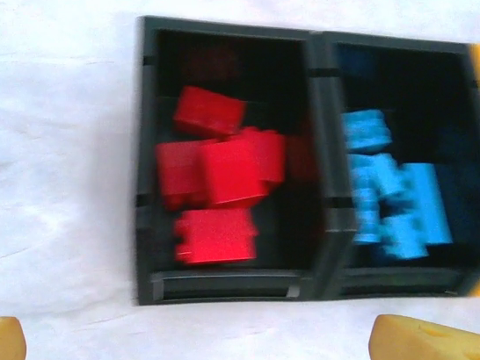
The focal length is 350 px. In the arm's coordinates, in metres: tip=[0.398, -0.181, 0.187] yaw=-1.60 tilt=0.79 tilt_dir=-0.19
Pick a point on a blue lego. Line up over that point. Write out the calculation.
Blue lego: at (428, 211)
Going straight down, the gripper lands at: (158, 326)
Error right in the image ≈ 0.198 m
Error up in the image ≈ 0.080 m
Image right, in the arm's axes = (cos(yaw), sin(yaw)) = (cos(-1.60), sin(-1.60)) = (-0.029, -1.000)
Image up, in the arm's axes = (-sin(yaw), cos(yaw)) = (1.000, -0.029)
Move = error right × image right + error up × image up = 0.198 × (-0.029, -1.000) + 0.080 × (1.000, -0.029) = (0.074, -0.200) m
Target = tip + move = (0.398, -0.181) + (0.074, -0.200) = (0.472, -0.381) m
Distance to move = √(0.074² + (-0.200)²) = 0.213 m
Lined up already (within 0.02 m)? 0.213 ≥ 0.02, so no
